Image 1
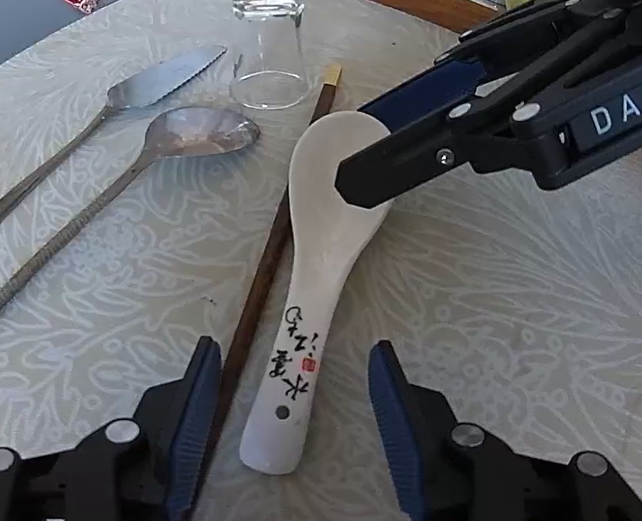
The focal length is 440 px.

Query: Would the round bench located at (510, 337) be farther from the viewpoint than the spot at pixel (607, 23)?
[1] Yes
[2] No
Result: 1
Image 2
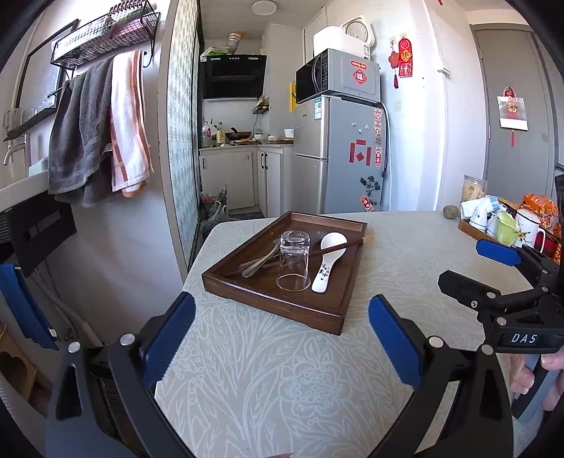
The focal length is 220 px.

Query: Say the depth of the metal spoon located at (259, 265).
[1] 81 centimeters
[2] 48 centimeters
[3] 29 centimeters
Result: 3
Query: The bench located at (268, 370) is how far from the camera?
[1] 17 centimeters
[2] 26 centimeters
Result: 1
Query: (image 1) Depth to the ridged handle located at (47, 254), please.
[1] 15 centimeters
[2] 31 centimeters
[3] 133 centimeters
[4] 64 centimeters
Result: 1
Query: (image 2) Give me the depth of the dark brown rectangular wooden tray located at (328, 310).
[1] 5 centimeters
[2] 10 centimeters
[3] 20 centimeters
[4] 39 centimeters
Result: 3
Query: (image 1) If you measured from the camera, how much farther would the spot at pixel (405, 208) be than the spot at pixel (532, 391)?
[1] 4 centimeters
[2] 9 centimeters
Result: 1
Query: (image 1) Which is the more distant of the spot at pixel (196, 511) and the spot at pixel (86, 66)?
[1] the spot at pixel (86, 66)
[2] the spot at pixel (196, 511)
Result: 1
